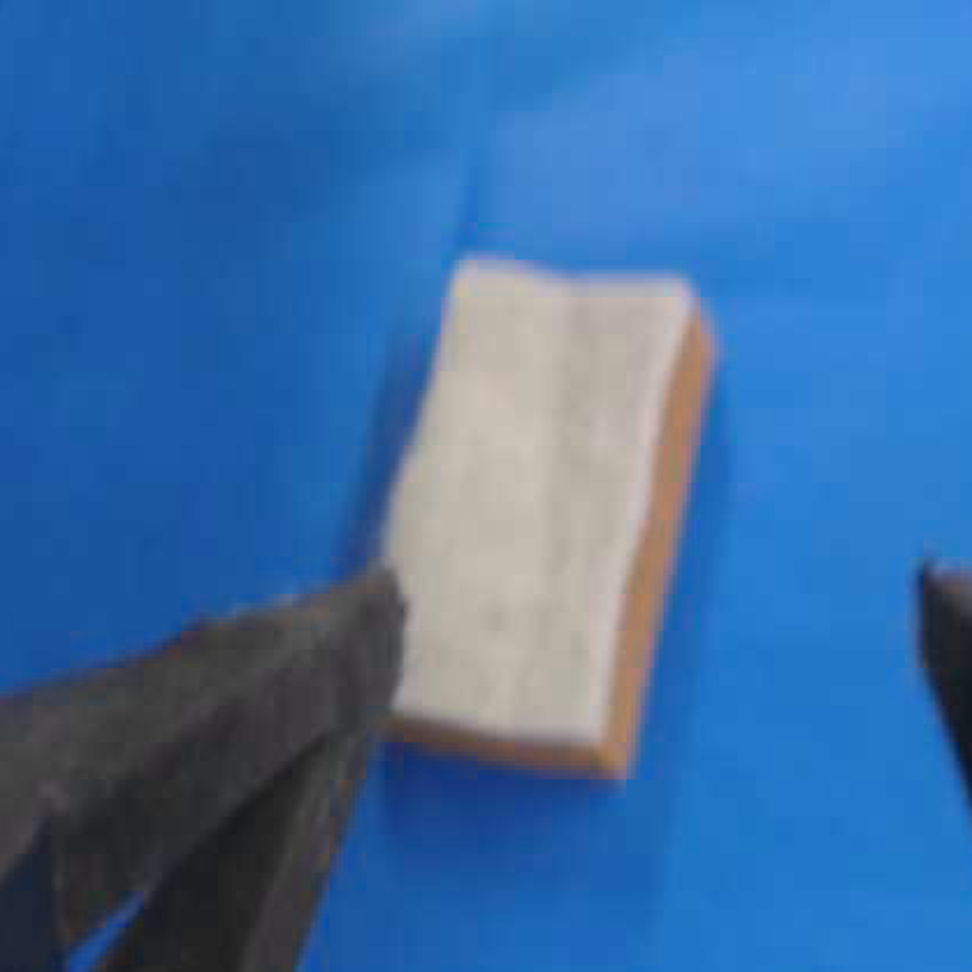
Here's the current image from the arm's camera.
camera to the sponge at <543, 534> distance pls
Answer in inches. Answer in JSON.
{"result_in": 11}
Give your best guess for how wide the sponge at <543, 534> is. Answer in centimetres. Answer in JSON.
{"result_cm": 6}
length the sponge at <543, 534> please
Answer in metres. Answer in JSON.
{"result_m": 0.10}
